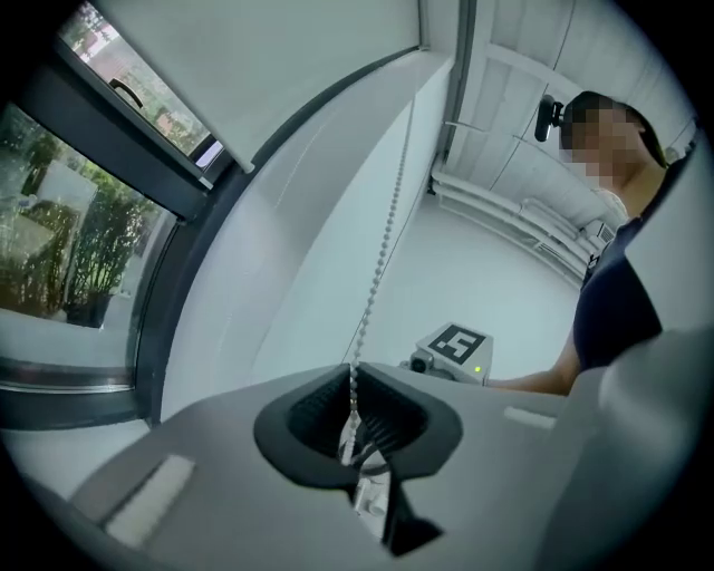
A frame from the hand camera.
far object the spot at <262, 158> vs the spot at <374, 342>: spot at <374, 342>
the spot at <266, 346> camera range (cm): 22
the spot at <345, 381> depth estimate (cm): 10
